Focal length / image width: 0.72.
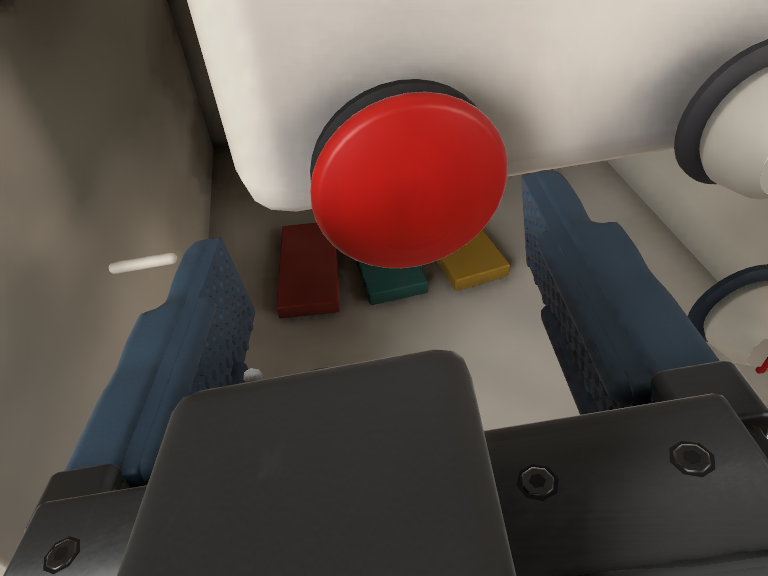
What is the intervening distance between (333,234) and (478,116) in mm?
59

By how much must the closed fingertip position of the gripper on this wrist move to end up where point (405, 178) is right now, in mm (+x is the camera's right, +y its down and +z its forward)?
(8, -22, 14)

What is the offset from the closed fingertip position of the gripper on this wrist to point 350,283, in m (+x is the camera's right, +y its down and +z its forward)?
(-0.033, 0.007, 0.418)

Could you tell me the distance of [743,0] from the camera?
0.625ft

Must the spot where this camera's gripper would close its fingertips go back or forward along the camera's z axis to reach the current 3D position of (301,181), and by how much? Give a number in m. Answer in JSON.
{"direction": "forward", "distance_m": 0.048}

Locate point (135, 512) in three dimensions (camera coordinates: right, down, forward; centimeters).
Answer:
(-3.3, 3.0, 7.5)

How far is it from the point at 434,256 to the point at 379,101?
6.1cm

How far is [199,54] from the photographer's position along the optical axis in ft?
2.307

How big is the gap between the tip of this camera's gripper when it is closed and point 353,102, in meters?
0.047

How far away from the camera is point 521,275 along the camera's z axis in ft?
1.865

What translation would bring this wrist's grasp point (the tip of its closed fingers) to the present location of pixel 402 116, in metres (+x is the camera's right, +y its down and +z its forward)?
(0.007, -0.038, 0.003)

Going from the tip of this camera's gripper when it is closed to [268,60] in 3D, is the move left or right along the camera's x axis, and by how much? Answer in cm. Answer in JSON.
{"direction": "left", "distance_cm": 3.4}

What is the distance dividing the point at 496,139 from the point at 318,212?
0.198ft

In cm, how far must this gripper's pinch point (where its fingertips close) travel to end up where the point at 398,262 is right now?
4.1

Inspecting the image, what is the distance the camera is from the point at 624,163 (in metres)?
0.669

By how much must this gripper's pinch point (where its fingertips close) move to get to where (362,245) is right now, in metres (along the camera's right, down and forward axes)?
(-0.006, -0.003, 0.031)

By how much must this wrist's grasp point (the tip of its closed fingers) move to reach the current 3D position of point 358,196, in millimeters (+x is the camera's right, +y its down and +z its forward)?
(-6, -17, 15)

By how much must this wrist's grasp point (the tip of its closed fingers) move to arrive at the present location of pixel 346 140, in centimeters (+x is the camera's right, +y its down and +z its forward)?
(-0.9, -3.2, 0.5)

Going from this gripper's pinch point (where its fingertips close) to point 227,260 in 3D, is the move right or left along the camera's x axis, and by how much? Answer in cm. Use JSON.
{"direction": "left", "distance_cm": 4.1}

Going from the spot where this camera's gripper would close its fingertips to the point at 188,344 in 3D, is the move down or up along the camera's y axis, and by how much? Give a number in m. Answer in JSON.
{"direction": "down", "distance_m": 0.023}
